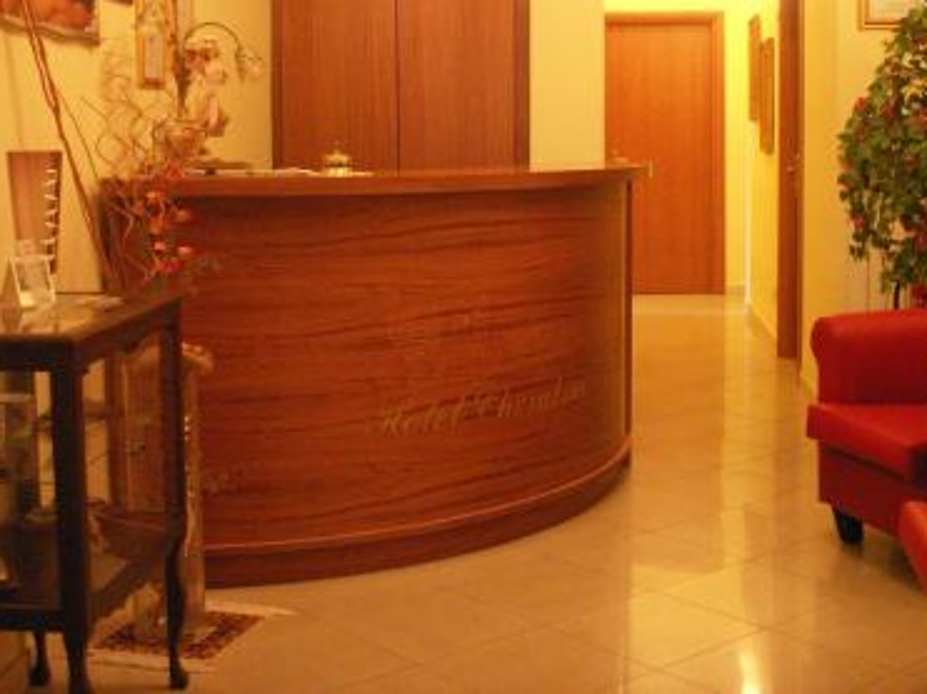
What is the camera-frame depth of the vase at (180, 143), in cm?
355.9
